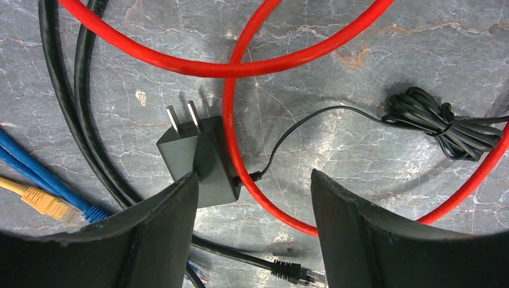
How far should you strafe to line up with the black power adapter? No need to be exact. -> Left: 3 cm.
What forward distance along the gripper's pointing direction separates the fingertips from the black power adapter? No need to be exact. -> 1 cm.
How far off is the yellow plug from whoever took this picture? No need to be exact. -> 18 cm.
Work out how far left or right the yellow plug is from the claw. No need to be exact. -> Left: 15 cm.
